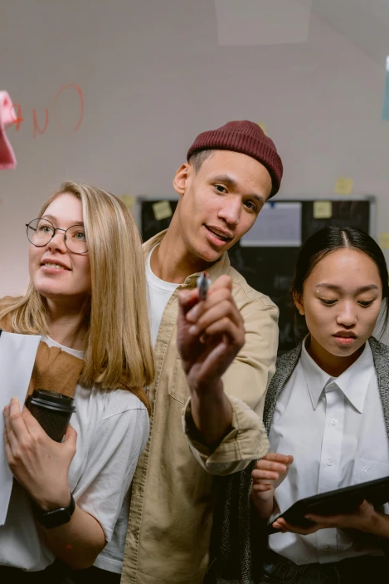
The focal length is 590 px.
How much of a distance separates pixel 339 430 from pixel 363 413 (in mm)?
65

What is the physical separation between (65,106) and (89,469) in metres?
1.24

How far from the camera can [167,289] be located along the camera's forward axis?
1325 mm

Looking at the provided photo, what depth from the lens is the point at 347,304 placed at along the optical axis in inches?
48.1

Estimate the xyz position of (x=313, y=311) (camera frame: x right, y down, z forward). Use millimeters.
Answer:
(254, 40, 1259)

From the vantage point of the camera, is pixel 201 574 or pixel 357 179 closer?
pixel 201 574

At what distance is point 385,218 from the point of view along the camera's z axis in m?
2.19

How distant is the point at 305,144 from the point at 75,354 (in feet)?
4.35

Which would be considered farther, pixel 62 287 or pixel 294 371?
pixel 294 371

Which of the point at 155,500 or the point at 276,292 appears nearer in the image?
the point at 155,500

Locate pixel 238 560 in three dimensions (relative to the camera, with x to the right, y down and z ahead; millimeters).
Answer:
(94, 575, 1275)

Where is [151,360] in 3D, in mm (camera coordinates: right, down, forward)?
(-81, 128, 1116)

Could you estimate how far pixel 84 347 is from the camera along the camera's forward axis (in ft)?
3.61

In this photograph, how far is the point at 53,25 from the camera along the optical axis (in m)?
1.72

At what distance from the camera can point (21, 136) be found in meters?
1.92

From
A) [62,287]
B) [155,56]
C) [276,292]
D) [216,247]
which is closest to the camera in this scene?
[62,287]

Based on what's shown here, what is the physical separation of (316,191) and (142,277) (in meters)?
1.22

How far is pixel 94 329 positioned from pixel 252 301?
1.20ft

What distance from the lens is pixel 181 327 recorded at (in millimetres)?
793

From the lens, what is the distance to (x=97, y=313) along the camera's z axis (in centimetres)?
107

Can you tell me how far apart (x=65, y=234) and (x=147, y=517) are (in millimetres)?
581

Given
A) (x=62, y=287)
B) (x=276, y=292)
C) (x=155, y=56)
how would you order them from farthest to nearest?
1. (x=276, y=292)
2. (x=155, y=56)
3. (x=62, y=287)

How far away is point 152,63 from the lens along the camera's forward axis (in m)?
1.86
